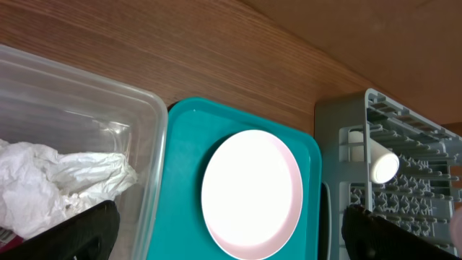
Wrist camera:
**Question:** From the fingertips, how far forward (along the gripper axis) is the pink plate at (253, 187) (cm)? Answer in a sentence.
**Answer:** The fingertips would draw even with the pink plate at (253, 187) after a forward move of 22.1 centimeters.

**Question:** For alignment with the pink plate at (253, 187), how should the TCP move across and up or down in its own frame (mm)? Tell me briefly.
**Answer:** You'd move 33 millimeters right and 169 millimeters down.

